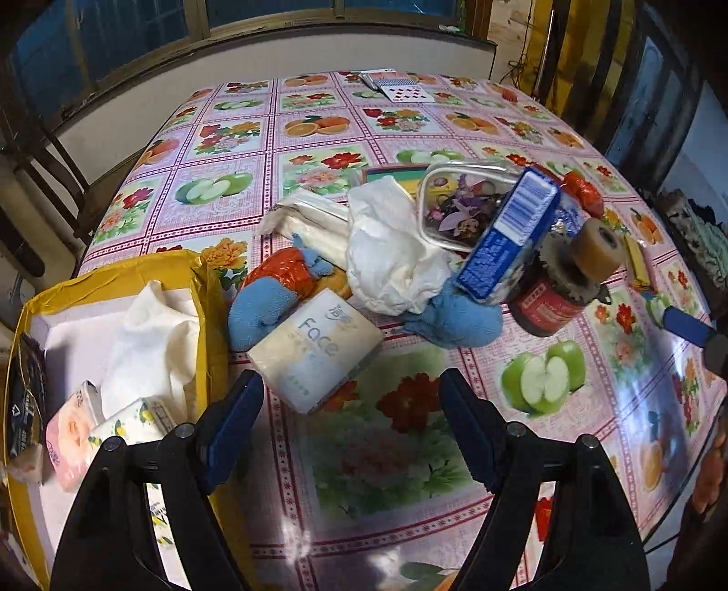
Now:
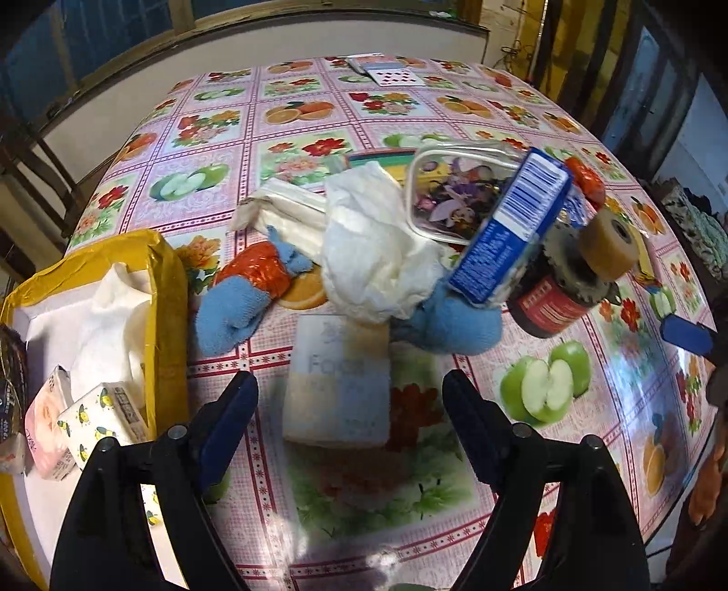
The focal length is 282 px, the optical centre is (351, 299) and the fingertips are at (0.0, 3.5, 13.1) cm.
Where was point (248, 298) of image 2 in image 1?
[278, 297]
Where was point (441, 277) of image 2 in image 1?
[448, 277]
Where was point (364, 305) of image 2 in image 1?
[382, 299]
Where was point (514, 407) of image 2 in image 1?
[514, 397]
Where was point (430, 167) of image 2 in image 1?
[440, 182]
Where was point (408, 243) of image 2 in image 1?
[420, 250]
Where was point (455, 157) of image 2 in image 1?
[462, 173]
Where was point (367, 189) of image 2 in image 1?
[384, 201]
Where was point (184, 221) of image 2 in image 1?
[211, 224]
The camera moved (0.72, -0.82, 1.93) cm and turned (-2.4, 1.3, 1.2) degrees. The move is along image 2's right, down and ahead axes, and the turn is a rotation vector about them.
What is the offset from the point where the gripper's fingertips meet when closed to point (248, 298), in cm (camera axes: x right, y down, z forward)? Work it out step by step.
In image 1: (278, 297)
Lens distortion: too large to triangulate
Depth by eye: about 14.0 cm
Right of the camera: about -5.4 cm
Down from the camera: about -0.1 cm
Offset = (right, down, depth) - fingertips = (-5.4, -0.1, 14.0) - (0.0, 3.5, 13.1) = (-5.4, -3.6, 0.9) cm
Between the fingers? no
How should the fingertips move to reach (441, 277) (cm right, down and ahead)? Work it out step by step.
In image 1: (448, 277)
Lens distortion: small
Without the rotation = (448, 277) rotated by (2.4, -1.3, -1.2) degrees = (441, 263)
Parallax in y = 263 - 277 = -14 px
Pixels from centre = 263 - 299 = -36 px
Depth = (focal length * move down - pixels from centre * move ahead) / parallax = (282 * (-0.82) - (-36) * 1.93) / (-14) = (-231.24 - (-69.48)) / (-14) = -161.76 / (-14) = 11.6 cm
Right of the camera = (x - centre x) * depth / focal length = (441 - 351) * 11.6 / 282 = 3.7 cm
Down from the camera = (y - centre y) * depth / focal length = (277 - 299) * 11.6 / 282 = -0.9 cm
Offset = (right, down, depth) - fingertips = (3.7, -0.9, 11.6) - (0.0, 3.5, 13.1) = (3.7, -4.4, -1.5) cm
Between the fingers? no
